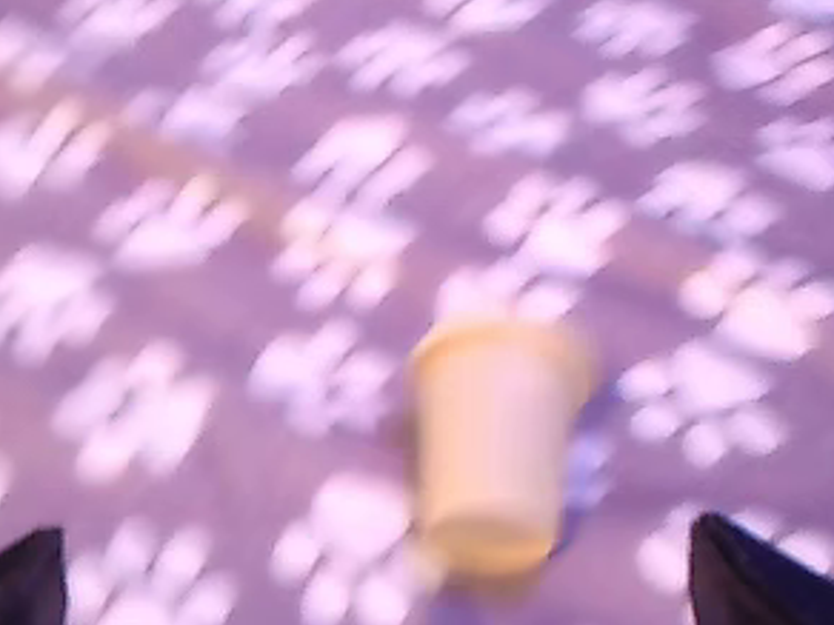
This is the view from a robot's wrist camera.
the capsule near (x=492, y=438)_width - 2.8 cm
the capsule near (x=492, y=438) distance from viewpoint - 24.3 cm
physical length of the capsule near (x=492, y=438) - 4.9 cm
